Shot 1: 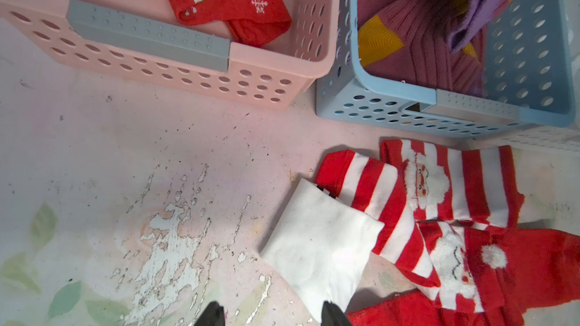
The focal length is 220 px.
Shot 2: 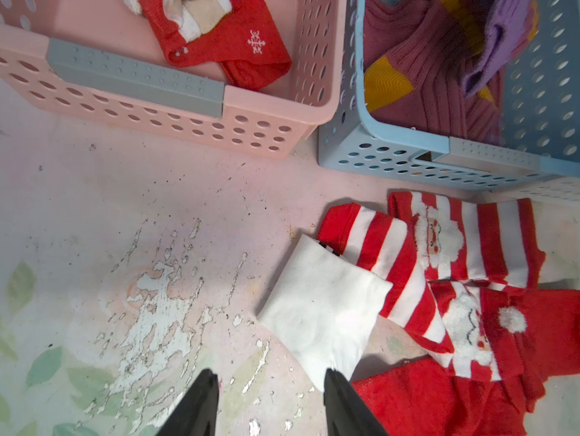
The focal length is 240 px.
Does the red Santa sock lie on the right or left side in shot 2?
right
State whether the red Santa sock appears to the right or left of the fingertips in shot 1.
right
